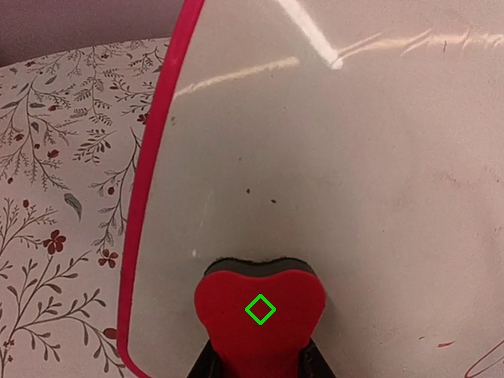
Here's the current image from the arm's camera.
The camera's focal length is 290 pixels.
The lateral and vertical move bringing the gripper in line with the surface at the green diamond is 0.1 cm to the left and 2.6 cm up.
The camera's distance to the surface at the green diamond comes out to 7.8 cm.
